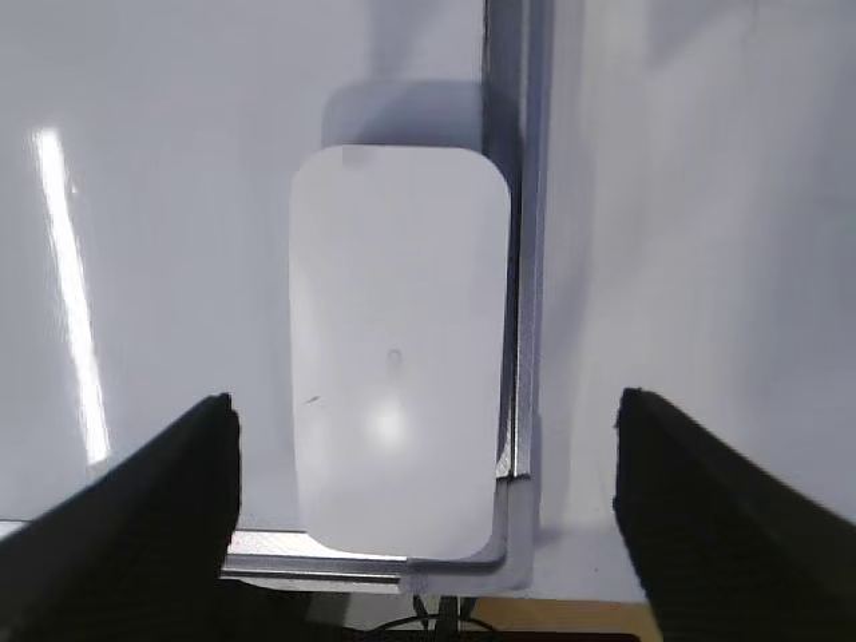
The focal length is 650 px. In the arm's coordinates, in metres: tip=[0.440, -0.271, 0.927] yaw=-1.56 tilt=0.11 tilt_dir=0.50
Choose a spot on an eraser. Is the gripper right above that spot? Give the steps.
Eraser: pixel (399, 355)
Spot straight below the gripper: (433, 305)
Gap right in the image ~ -0.010 m
Gap up in the image ~ -0.015 m
Image right, in the arm's axes = (cos(yaw), sin(yaw)) = (cos(-1.56), sin(-1.56)) = (0.011, -1.000)
Image up, in the arm's axes = (-sin(yaw), cos(yaw)) = (1.000, 0.011)
Move = gap right * image right + gap up * image up = -0.010 * (0.011, -1.000) + (-0.015) * (1.000, 0.011) = (-0.015, 0.010) m
Target = tip + move = (0.440, -0.271) + (-0.015, 0.010) = (0.425, -0.261) m
Length of the move = sqrt((-0.015)**2 + 0.010**2) = 0.018 m
Lined up (within 0.02 m)? 0.018 < 0.02, so yes
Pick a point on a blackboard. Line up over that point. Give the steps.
Blackboard: pixel (161, 266)
Spot straight below the gripper: (433, 305)
Gap right in the image ~ -0.096 m
Gap up in the image ~ -0.002 m
Image right, in the arm's axes = (cos(yaw), sin(yaw)) = (cos(-1.56), sin(-1.56)) = (0.011, -1.000)
Image up, in the arm's axes = (-sin(yaw), cos(yaw)) = (1.000, 0.011)
Move = gap right * image right + gap up * image up = -0.096 * (0.011, -1.000) + (-0.002) * (1.000, 0.011) = (-0.003, 0.096) m
Target = tip + move = (0.440, -0.271) + (-0.003, 0.096) = (0.437, -0.175) m
Length of the move = sqrt((-0.003)**2 + 0.096**2) = 0.096 m
Already lined up (within 0.02 m)? 0.096 >= 0.02, so no
